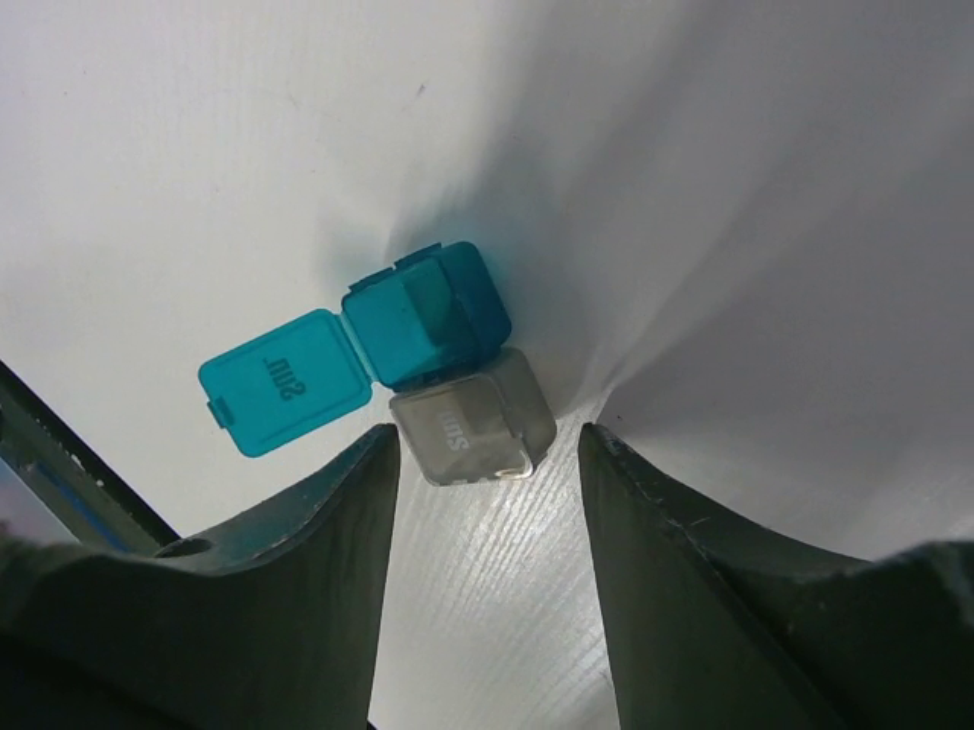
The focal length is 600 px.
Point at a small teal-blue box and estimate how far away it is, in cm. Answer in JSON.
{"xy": [420, 323], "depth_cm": 13.9}
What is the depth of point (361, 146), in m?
0.16
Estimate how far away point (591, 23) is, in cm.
11.3
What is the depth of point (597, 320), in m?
0.14
